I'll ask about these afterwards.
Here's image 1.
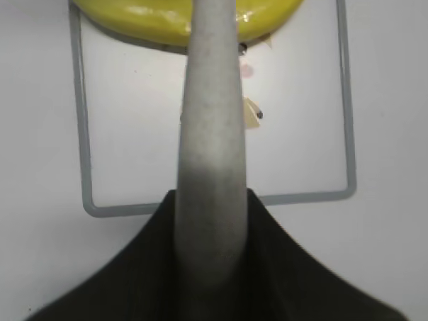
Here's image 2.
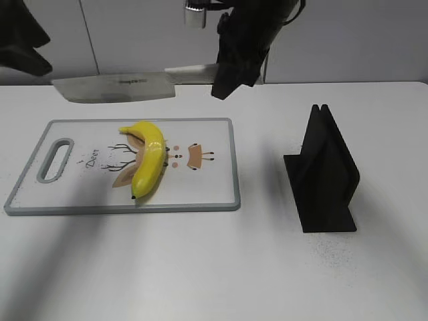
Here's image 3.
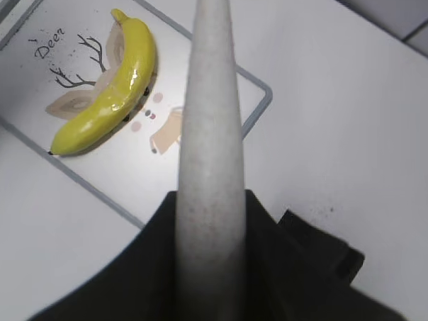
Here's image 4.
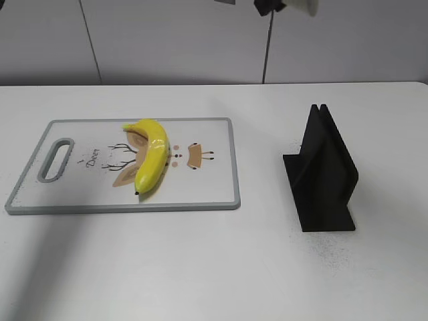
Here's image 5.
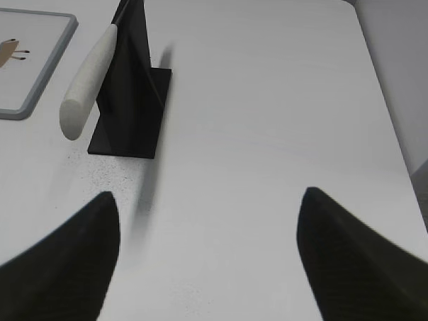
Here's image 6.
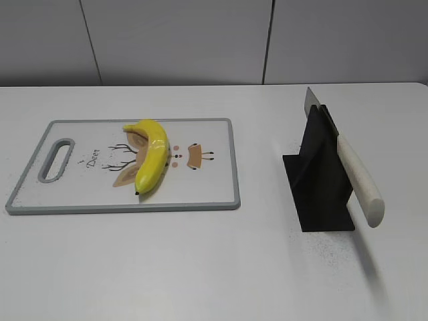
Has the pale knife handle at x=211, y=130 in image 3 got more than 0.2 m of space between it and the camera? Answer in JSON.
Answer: {"result": false}
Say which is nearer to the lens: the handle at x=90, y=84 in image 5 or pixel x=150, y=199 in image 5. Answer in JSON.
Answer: {"result": "handle at x=90, y=84 in image 5"}
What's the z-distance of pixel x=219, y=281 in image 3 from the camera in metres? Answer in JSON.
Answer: {"result_m": 0.085}
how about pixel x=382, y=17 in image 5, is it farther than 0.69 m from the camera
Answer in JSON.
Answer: {"result": false}
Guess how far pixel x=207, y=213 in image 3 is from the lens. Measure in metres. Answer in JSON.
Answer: {"result_m": 0.085}
